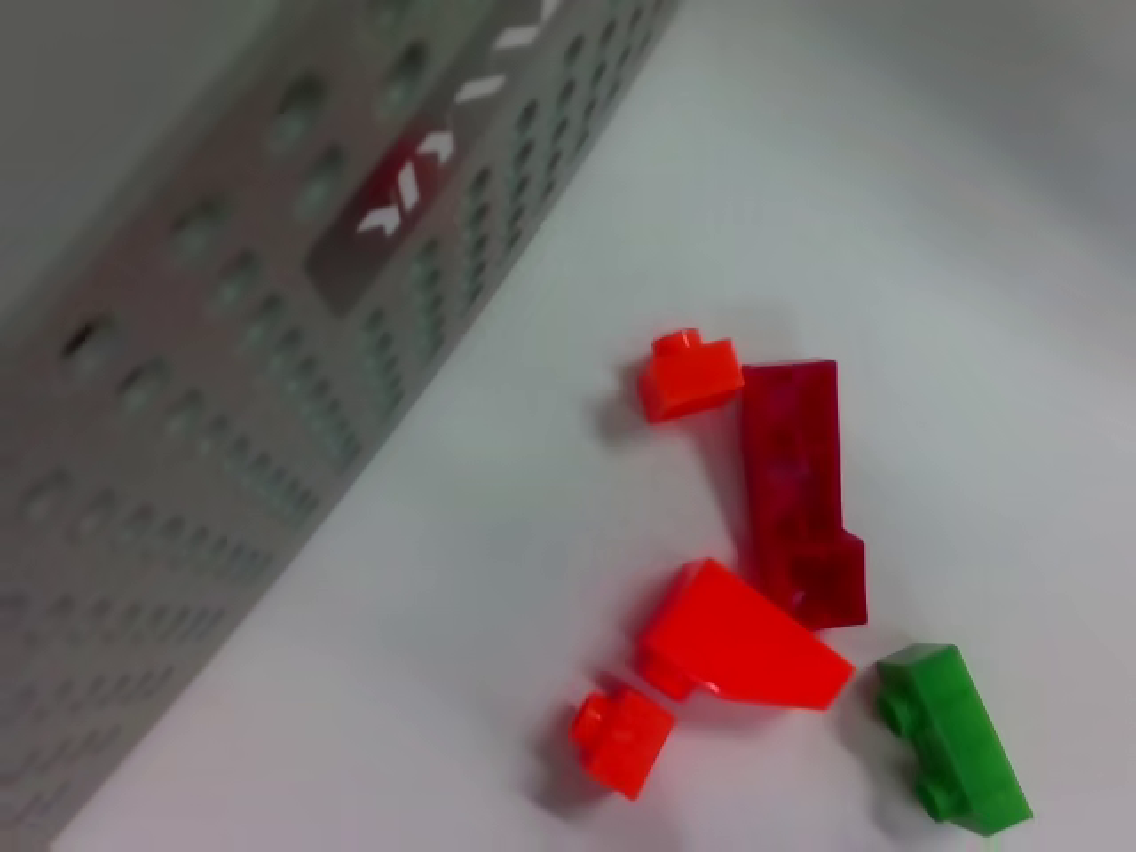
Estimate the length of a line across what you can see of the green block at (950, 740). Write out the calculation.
True span ≈ 1.5 cm
Endpoints: (914, 758), (991, 722)
Span in the image = √((991 - 914)² + (758 - 722)²) = 85 px
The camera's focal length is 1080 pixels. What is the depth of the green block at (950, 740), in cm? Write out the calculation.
Depth = focal length × true span / span in the image = 1080 × 1.5 / 85 = 19.1 cm
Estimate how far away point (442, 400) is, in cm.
19.9
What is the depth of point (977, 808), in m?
0.176
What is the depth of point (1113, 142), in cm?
21.8
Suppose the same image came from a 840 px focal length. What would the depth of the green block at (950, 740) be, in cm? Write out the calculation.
Depth = focal length × true span / span in the image = 840 × 1.5 / 85 = 14.8 cm
